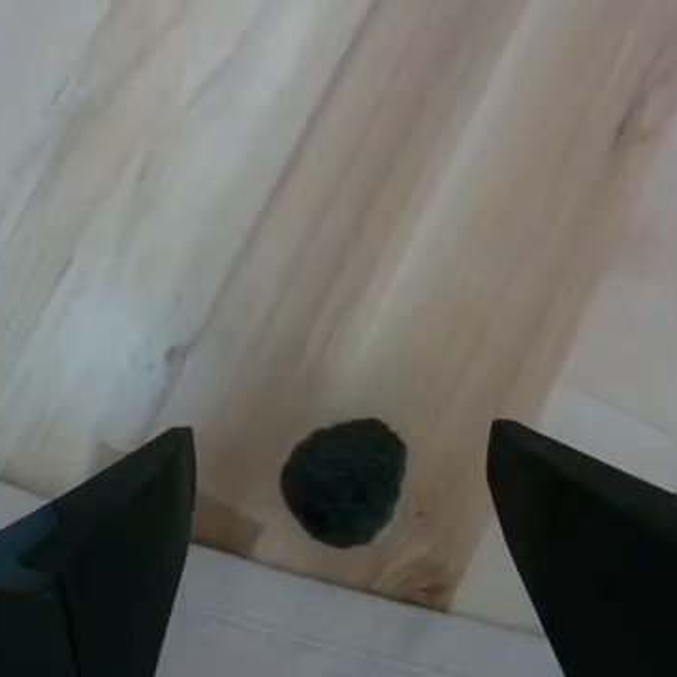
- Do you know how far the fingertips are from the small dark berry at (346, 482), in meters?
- 0.011 meters
